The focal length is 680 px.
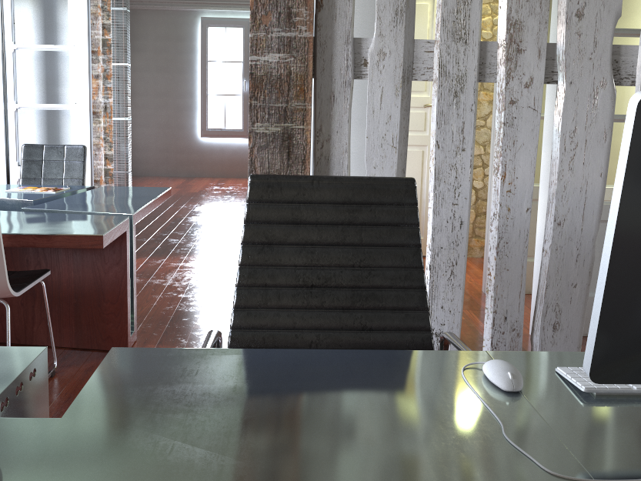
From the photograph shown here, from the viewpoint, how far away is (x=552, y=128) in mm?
3456

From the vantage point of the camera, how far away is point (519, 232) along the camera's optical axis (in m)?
2.06

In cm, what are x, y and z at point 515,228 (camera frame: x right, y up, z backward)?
(59, 4, -206)

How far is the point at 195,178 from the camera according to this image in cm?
1145

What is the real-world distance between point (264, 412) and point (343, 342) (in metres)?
0.63

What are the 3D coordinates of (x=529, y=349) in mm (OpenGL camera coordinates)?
(1066, -555, -3530)

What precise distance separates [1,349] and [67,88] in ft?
14.8

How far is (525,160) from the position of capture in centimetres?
202

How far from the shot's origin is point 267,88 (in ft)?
6.24

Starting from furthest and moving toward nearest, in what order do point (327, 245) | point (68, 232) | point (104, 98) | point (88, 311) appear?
1. point (104, 98)
2. point (88, 311)
3. point (68, 232)
4. point (327, 245)

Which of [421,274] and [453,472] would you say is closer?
[453,472]

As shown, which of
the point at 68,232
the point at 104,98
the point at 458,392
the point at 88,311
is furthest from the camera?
the point at 104,98

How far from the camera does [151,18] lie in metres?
11.1

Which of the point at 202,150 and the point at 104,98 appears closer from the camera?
the point at 104,98

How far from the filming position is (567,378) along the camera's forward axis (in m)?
1.18

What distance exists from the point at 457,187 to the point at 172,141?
32.9 feet

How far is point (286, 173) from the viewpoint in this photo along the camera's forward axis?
195 centimetres

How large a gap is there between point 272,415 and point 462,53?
1.32 metres

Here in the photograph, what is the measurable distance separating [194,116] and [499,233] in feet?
32.7

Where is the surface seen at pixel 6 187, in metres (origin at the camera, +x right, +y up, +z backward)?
(-1.97, 0.33, -4.23)

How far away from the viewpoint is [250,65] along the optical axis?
189cm

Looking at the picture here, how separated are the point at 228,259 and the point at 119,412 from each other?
4384 millimetres

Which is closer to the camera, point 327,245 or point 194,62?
point 327,245
